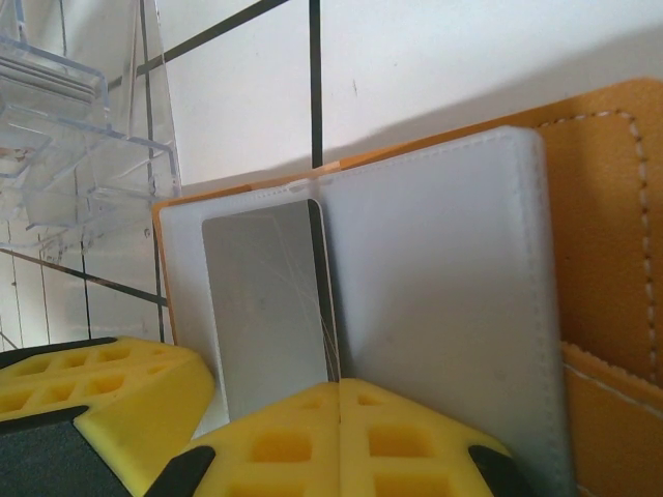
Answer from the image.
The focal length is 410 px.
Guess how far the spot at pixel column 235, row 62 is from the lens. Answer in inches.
About 5.1 inches.

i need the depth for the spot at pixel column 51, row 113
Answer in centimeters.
Approximately 15.1 centimeters.

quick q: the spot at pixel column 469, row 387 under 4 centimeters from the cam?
No

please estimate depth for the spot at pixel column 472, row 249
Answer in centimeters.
The depth is 6.7 centimeters.

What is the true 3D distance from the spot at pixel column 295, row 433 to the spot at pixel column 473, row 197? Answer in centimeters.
My estimate is 5.0 centimeters.

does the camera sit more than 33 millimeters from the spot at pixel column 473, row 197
Yes

